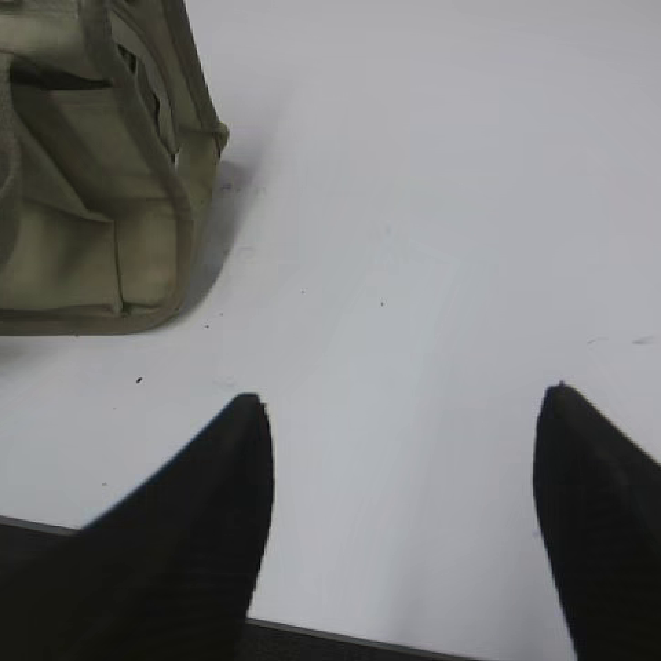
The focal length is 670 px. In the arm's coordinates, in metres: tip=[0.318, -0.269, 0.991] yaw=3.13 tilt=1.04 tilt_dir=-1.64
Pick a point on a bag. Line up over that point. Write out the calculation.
Bag: pixel (80, 208)
Spot straight below the gripper: (352, 652)
Error right in the picture ≈ -0.142 m
Error up in the picture ≈ 0.187 m
Picture right, in the arm's axes = (cos(yaw), sin(yaw)) = (cos(3.13), sin(3.13)) = (-1.000, 0.012)
Picture up, in the arm's axes = (-sin(yaw), cos(yaw)) = (-0.012, -1.000)
Move = error right · picture right + error up · picture up = -0.142 · (-1.000, 0.012) + 0.187 · (-0.012, -1.000) = (0.140, -0.189) m
New position = tip + move = (0.318, -0.269) + (0.140, -0.189) = (0.458, -0.458) m
Length of the move = √(0.140² + (-0.189)²) = 0.235 m
Lined up before moving (within 0.02 m)? 0.235 ≥ 0.02, so no
